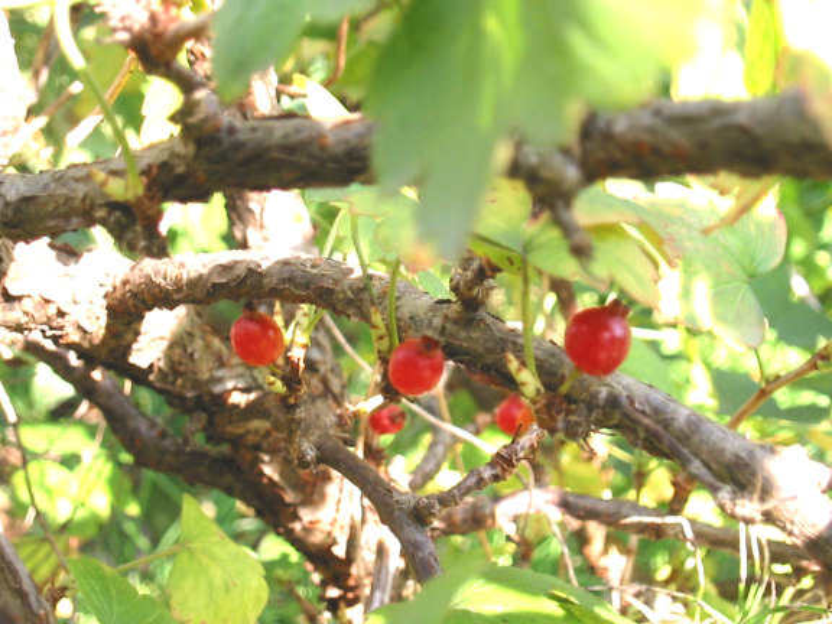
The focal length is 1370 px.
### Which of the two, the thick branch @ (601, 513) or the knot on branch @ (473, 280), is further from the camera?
the thick branch

